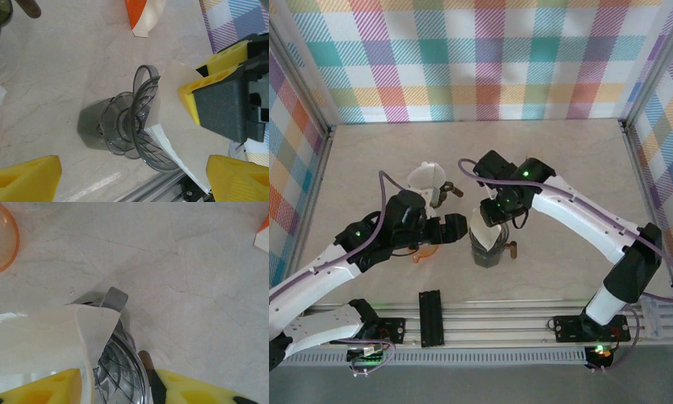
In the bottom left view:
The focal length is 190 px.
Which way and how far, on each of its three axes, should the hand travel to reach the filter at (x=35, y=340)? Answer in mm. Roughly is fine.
Approximately 42mm left, 14mm up and 11mm forward.

